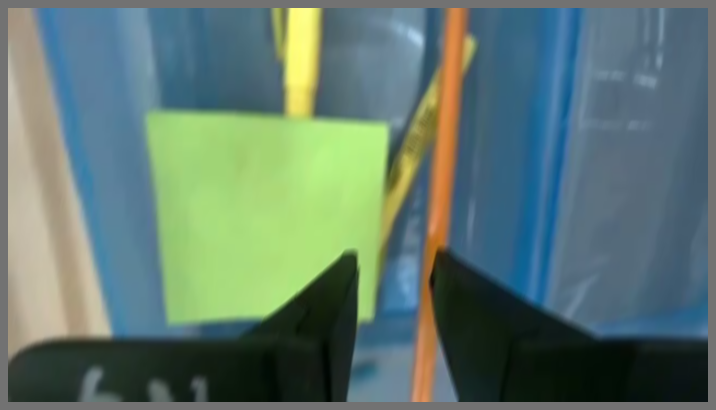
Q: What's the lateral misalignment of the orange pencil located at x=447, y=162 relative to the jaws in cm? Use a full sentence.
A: The side offset from the fingertips to the orange pencil located at x=447, y=162 works out to 1.6 cm to the right.
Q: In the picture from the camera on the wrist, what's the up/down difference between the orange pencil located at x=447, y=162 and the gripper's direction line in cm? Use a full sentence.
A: In the wrist view, the vertical jog that puts the tool tip in line with the orange pencil located at x=447, y=162 is 3.0 cm up.
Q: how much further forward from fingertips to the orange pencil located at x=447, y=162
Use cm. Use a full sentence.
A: Along where the gripper points, the separation between its tips and the orange pencil located at x=447, y=162 is 1.2 cm.
